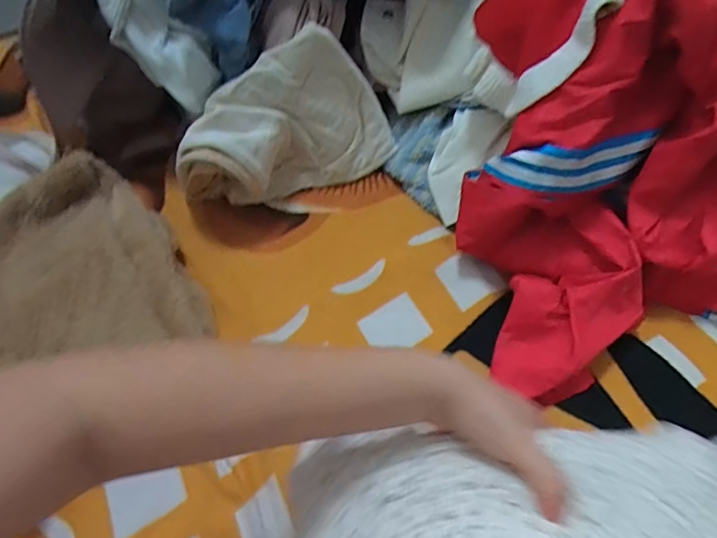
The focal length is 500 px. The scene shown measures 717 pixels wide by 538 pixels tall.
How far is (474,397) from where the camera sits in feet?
1.040

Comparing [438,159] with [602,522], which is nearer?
[602,522]

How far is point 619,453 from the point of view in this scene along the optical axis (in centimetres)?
31.6

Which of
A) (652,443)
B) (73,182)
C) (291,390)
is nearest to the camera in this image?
(291,390)

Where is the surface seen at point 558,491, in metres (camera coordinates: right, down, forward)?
(0.122, 0.136, 0.307)

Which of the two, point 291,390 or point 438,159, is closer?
point 291,390

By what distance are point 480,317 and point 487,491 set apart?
0.799ft

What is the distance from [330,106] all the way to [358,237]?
161mm

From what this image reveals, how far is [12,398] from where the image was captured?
0.231 m

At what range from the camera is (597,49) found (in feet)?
1.455

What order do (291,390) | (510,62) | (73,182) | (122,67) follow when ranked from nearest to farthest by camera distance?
(291,390)
(510,62)
(73,182)
(122,67)

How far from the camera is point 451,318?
54.3 cm

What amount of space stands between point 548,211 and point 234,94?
0.363 metres

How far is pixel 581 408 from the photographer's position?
1.598ft

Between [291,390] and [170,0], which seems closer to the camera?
[291,390]

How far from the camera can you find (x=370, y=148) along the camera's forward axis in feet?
2.111

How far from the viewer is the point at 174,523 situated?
454 mm

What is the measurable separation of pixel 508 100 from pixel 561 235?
148mm

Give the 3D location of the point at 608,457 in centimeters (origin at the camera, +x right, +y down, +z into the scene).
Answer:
(15.6, 11.7, 31.5)

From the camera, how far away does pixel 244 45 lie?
0.580m

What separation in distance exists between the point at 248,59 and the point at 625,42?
0.401 metres

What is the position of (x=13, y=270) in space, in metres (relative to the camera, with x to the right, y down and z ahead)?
(-0.344, 0.002, 0.502)

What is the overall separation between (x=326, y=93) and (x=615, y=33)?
1.006 feet
